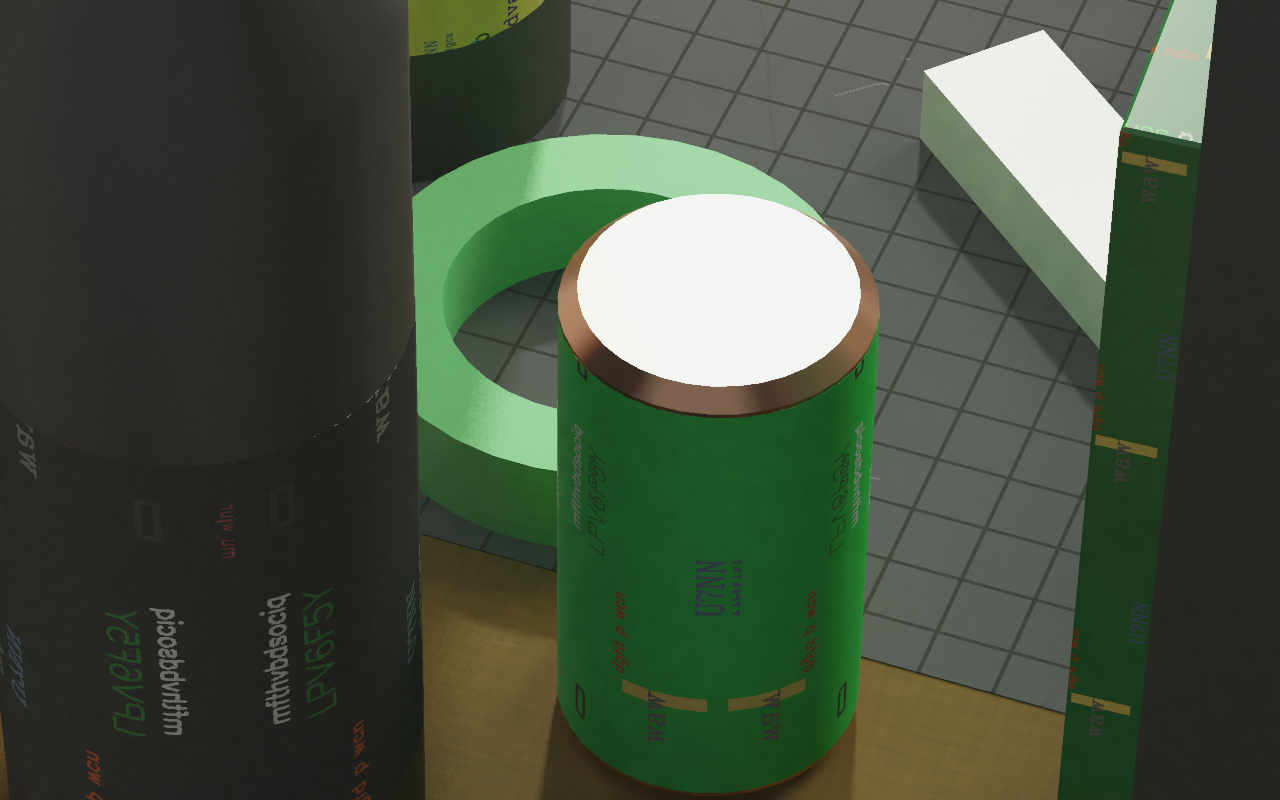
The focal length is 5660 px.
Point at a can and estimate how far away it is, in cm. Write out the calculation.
Pixel: (713, 491)
Endpoints: (557, 494), (869, 494)
Size in pixels = 869 - 557 = 312 px
True size ≈ 6.5 cm
Distance from the camera = focal length × true size / size in pixels = 5660 × 6.5 / 312 = 117.9 cm
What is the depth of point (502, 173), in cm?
132.8
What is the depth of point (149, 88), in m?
1.013
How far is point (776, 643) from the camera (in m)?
1.185
